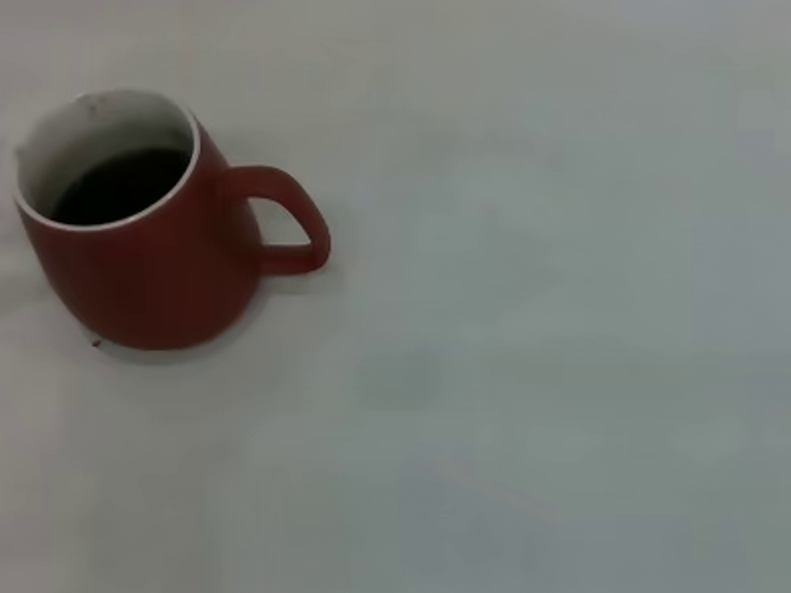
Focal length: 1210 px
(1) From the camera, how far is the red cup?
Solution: Approximately 505 mm
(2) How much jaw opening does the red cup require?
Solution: Approximately 94 mm
